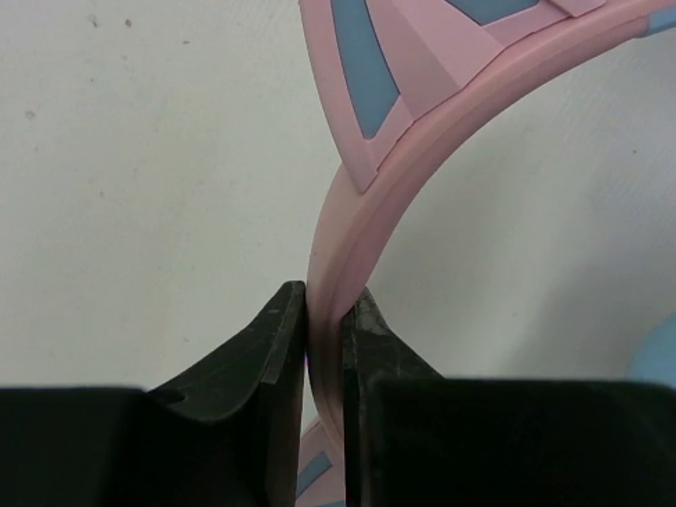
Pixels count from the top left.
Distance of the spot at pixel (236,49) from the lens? 37.8 centimeters.
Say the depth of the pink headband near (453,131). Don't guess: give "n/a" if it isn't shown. 10.0 centimeters.
